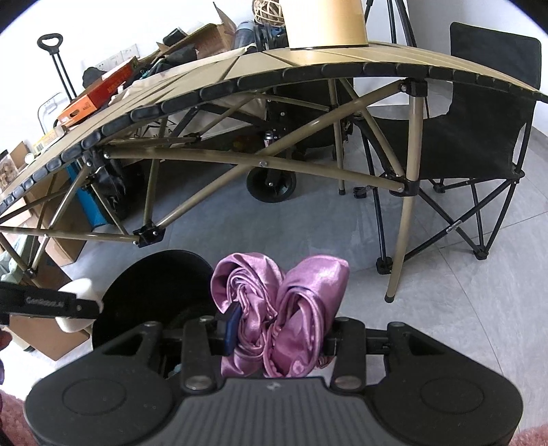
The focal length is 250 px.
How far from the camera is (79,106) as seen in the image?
0.569 m

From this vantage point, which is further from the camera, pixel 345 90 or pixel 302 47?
pixel 345 90

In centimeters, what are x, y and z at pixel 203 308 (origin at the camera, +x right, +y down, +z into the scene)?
(-13.9, 11.8, 46.9)

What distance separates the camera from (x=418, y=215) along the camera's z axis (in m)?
0.713

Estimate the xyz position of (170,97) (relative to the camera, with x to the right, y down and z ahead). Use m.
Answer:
(-0.081, -0.116, 0.160)

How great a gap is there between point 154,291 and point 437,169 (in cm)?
57.2

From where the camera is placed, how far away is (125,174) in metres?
0.789

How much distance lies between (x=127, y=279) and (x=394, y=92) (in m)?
0.475

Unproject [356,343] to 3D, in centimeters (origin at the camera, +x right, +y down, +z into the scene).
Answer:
(2.7, 3.2, 7.8)

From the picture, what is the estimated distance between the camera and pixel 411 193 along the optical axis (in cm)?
32.8

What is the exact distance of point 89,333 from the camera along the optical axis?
591 millimetres

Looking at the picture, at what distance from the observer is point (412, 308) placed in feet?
1.685

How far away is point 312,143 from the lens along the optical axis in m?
0.904

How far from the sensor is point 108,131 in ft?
0.535

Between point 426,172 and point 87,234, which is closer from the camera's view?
point 87,234

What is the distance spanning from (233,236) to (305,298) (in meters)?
0.713

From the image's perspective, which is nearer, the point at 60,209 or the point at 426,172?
the point at 60,209

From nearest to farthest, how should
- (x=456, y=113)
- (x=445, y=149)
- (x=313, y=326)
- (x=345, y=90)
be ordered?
1. (x=313, y=326)
2. (x=445, y=149)
3. (x=456, y=113)
4. (x=345, y=90)

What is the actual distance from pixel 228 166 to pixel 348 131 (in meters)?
0.568

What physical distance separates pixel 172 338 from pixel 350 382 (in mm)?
64

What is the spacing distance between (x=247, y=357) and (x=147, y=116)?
18.3cm

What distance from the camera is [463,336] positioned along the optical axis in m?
0.430

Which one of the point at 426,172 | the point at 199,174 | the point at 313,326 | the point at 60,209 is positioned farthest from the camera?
the point at 199,174
